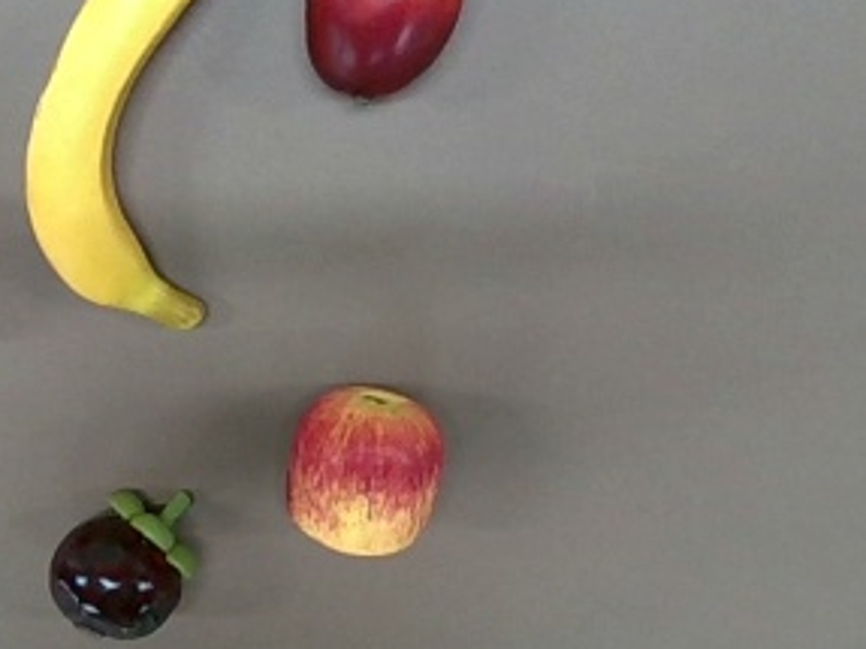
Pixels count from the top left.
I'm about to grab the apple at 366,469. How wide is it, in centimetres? 6.6 centimetres
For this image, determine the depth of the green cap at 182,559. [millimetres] 549 millimetres
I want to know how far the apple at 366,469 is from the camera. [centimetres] 49.7 centimetres
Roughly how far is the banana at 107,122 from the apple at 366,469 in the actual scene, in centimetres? 18.3 centimetres
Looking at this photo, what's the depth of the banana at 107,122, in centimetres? 49.2 centimetres
